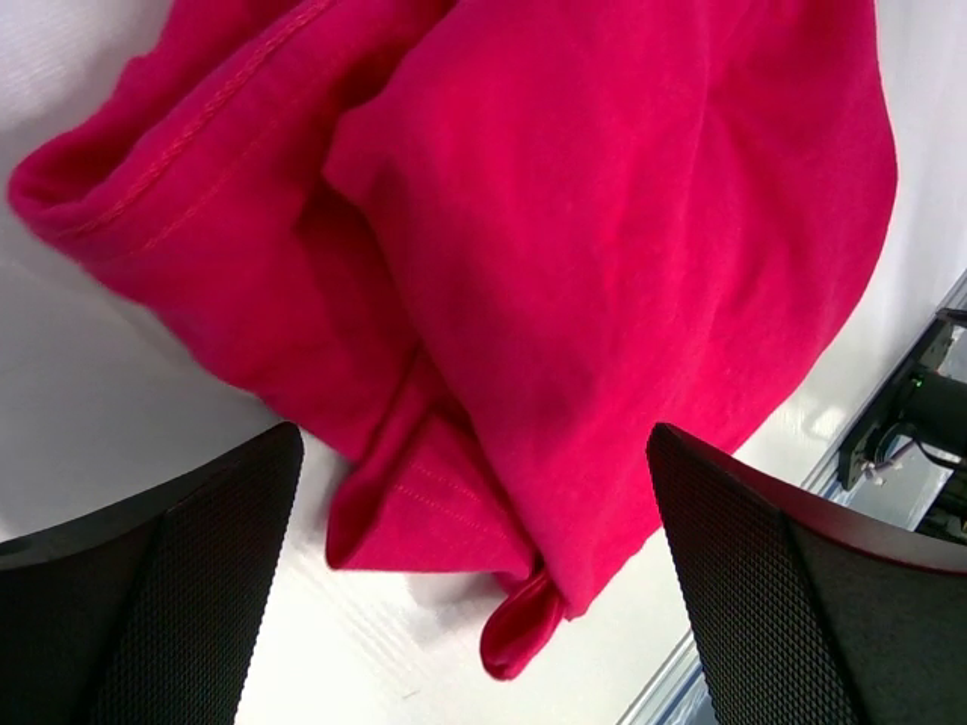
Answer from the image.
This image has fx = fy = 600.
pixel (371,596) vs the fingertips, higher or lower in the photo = lower
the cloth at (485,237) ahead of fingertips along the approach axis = 1.1 cm
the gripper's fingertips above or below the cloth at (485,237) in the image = below
